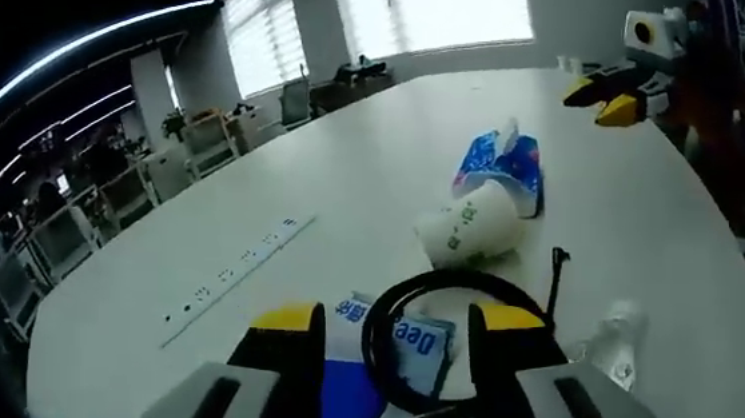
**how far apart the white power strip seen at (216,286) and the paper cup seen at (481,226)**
Approximately 0.317 m.

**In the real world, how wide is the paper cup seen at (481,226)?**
Approximately 0.054 m.

